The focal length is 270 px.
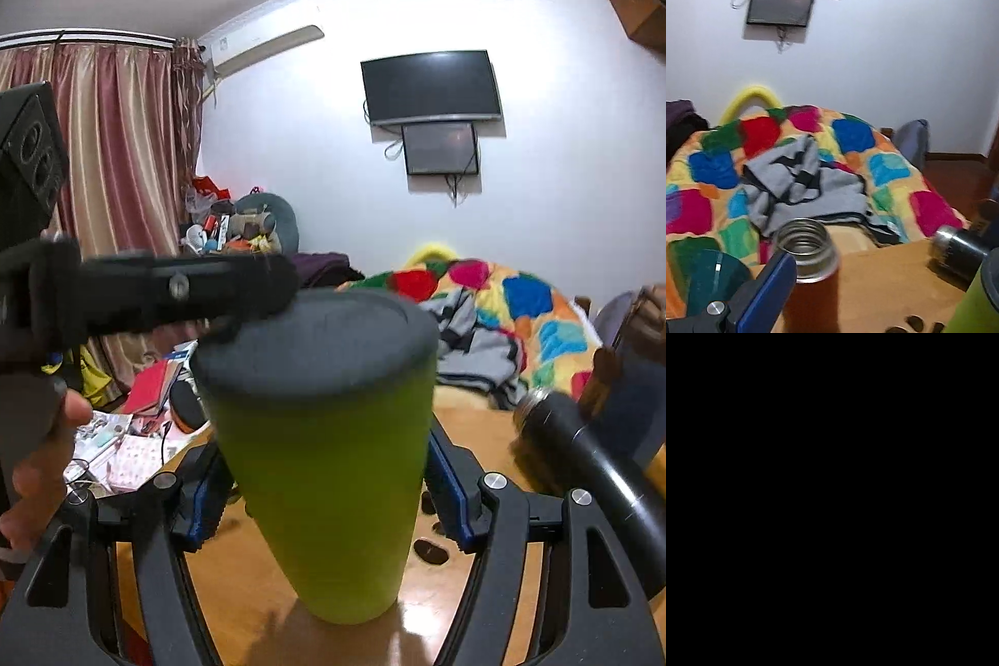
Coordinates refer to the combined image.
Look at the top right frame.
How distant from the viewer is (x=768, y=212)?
24.31 inches

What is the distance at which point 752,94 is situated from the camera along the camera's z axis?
1.71 m

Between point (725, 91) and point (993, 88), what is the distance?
7.628ft

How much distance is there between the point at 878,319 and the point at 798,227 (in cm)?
15.3

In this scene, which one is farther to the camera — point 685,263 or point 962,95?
point 962,95

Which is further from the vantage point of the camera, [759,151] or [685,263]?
[759,151]

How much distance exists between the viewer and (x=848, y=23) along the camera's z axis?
1.63 metres

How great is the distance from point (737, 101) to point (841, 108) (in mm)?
767

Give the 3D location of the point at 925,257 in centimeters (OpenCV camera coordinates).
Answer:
(13.3, 13.4, 35.3)

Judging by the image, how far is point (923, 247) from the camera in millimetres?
373

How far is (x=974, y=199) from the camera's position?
1.86 m

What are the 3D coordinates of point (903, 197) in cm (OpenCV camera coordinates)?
(19.9, 8.8, 71.9)

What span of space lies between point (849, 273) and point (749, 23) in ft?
5.38

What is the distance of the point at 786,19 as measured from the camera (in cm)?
147.9

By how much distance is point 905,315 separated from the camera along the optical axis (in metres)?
0.26

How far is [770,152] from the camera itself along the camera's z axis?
73.5cm

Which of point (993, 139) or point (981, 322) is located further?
point (993, 139)
